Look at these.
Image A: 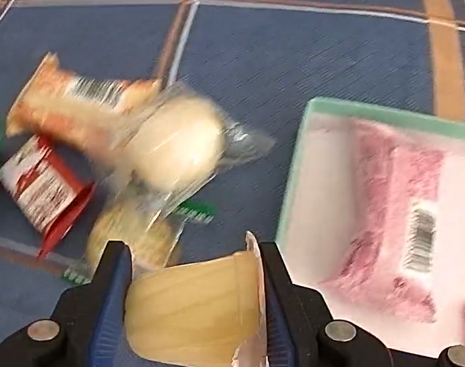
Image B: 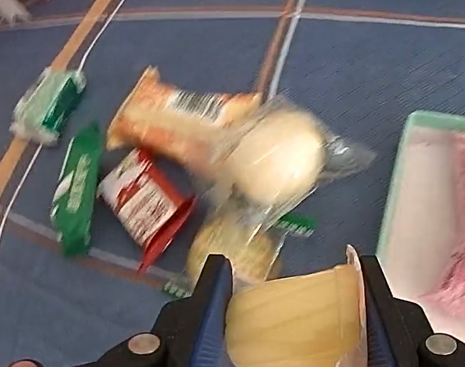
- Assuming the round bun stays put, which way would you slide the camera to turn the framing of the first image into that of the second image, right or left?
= left
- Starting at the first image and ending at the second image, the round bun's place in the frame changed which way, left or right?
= right
